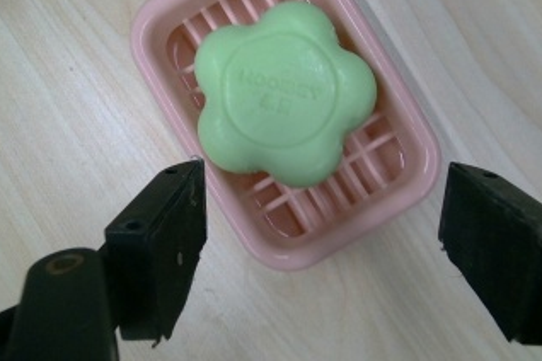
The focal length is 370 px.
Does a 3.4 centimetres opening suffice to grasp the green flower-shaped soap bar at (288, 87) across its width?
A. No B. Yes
A. No
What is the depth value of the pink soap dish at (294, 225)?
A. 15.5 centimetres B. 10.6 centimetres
A. 15.5 centimetres
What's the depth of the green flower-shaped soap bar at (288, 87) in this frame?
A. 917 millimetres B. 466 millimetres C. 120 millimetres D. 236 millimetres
C. 120 millimetres
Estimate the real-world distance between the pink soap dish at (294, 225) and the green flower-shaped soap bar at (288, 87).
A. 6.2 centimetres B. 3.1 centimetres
A. 6.2 centimetres
